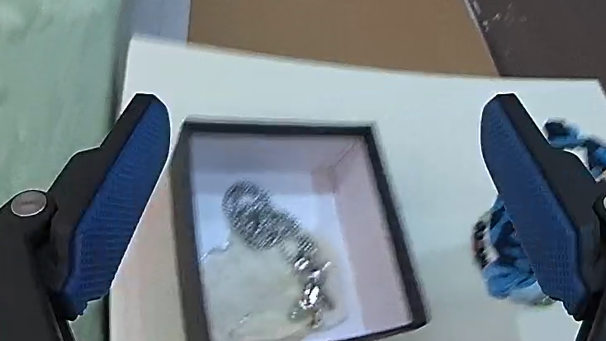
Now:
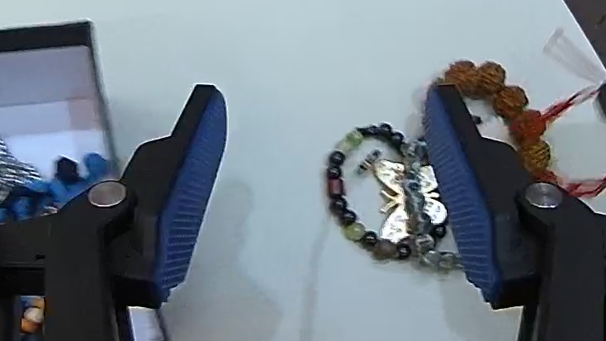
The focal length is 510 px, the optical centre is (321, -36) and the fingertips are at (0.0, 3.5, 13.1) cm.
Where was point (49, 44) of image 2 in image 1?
[316, 136]
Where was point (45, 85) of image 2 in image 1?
[300, 162]
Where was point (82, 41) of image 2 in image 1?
[348, 139]
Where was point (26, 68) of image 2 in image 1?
[289, 149]
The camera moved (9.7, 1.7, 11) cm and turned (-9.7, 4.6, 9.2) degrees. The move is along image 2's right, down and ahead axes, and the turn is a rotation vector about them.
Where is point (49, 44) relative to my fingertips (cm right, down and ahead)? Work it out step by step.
Same point in image 1: (316, 136)
Lens distortion: too large to triangulate
Estimated depth ≈ 16.5 cm
Right of the camera ≈ -9.9 cm
Down from the camera ≈ 2.9 cm
Offset = (right, down, depth) - fingertips = (-9.9, 2.9, 16.5) - (0.0, 3.5, 13.1) = (-9.9, -0.6, 3.4) cm
If I closed now, would that point be between the fingertips? no
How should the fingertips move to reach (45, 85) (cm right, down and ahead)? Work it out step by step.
Same point in image 1: (300, 162)
Lens distortion: too large to triangulate
Estimated depth ≈ 18.1 cm
Right of the camera ≈ -11.2 cm
Down from the camera ≈ 4.9 cm
Offset = (right, down, depth) - fingertips = (-11.2, 4.9, 18.1) - (0.0, 3.5, 13.1) = (-11.2, 1.4, 5.0) cm
If I closed now, would that point be between the fingertips? no
